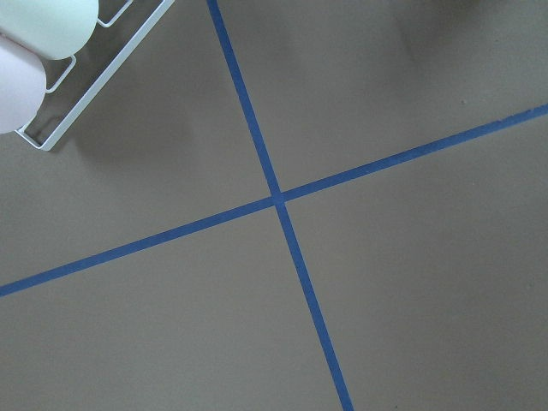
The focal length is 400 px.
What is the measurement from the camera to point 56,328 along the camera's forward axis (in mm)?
395

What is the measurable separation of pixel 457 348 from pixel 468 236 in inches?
4.33

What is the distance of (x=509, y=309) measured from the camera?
38.8cm

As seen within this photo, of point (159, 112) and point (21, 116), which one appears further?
point (159, 112)

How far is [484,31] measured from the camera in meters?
0.395

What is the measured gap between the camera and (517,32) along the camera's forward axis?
0.395 meters

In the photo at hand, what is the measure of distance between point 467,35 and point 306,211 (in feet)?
0.779

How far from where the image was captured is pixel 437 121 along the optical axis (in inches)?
15.51

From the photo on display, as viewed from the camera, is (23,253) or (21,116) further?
(23,253)

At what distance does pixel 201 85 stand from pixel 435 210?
0.263m

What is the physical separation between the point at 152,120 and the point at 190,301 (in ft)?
0.607

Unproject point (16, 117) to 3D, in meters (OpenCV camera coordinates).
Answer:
(-0.201, -0.070, 0.309)

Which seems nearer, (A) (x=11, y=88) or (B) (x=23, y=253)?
(A) (x=11, y=88)

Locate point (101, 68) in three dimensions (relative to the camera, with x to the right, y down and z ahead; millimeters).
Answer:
(-174, -140, 400)

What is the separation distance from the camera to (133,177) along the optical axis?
1.306 feet

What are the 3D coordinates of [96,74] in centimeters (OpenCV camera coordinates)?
(-17.9, -13.4, 40.0)

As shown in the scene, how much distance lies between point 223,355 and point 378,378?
15.4 cm

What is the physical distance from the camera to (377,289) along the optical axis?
39.1 centimetres

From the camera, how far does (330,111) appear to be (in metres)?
0.396

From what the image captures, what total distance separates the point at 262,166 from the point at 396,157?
0.133 m

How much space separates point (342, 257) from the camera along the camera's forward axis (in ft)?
1.288
